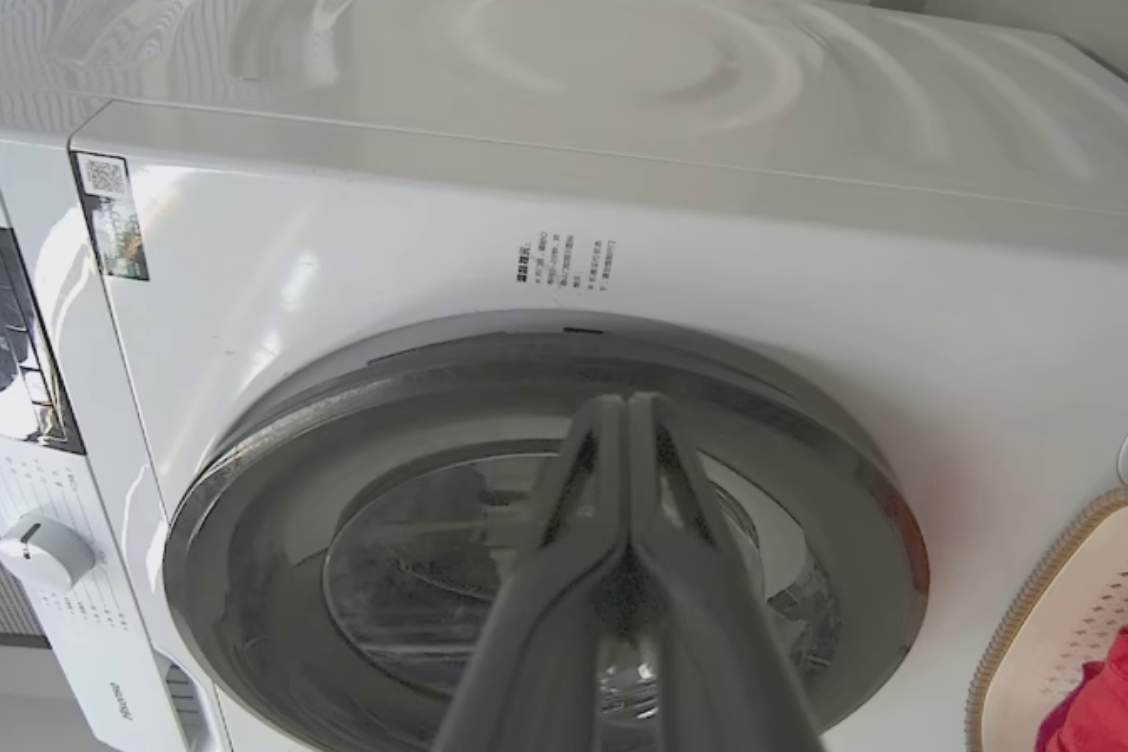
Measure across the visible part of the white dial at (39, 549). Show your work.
Real span ≈ 5.4 cm
Endpoints: (14, 524), (73, 583)
Apparent span = √((73 − 14)² + (583 − 524)²) = 83 px
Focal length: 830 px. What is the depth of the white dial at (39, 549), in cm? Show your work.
Distance = focal length × real span / apparent span = 830 × 5.4 / 83 = 54.0 cm
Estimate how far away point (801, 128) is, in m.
0.49
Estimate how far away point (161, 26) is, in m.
0.51
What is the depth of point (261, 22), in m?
0.53
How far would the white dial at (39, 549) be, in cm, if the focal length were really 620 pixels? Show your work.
Distance = focal length × real span / apparent span = 620 × 5.4 / 83 = 40.3 cm
